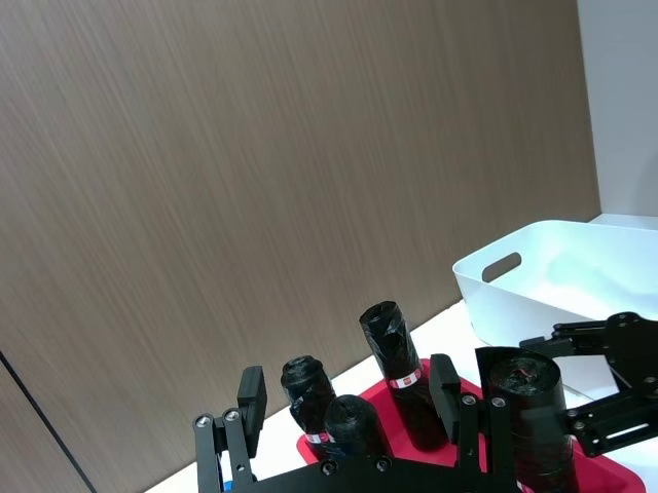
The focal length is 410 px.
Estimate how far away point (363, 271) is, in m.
0.615
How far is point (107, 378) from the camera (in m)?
0.476
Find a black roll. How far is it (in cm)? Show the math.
Position in the image: (382, 320)
Endpoints: (376, 305), (432, 449)
Size in pixels = √((432 − 376)² + (449 − 305)²) = 155 px
True size ≈ 16.2 cm
Depth = focal length × true size / size in pixels = 410 × 16.2 / 155 = 42.9 cm
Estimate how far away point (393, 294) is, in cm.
64.5
